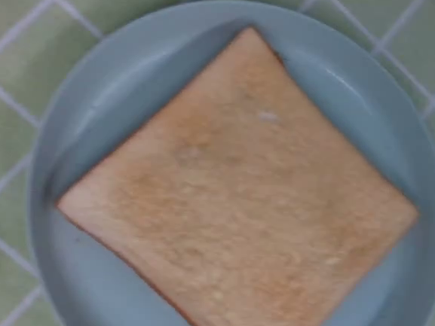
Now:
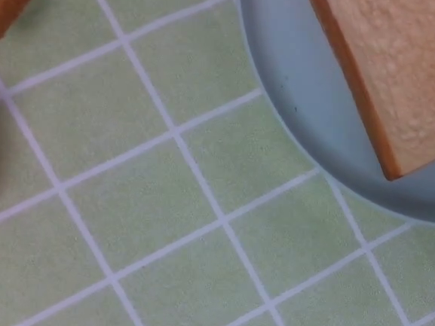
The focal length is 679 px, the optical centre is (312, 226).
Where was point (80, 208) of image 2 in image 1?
out of view
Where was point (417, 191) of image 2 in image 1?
out of view
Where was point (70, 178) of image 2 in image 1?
out of view
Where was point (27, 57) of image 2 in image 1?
out of view
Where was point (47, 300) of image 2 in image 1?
out of view
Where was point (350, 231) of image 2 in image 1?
out of view
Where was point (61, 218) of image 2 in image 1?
out of view
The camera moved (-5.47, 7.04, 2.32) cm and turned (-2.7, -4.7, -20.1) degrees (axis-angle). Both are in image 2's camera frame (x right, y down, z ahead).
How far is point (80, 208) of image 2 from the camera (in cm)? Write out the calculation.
In image 1: out of view, so can't triangulate
Estimated depth: about 26.2 cm
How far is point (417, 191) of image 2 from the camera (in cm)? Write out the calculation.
In image 1: out of view, so can't triangulate
Estimated depth: about 29.8 cm
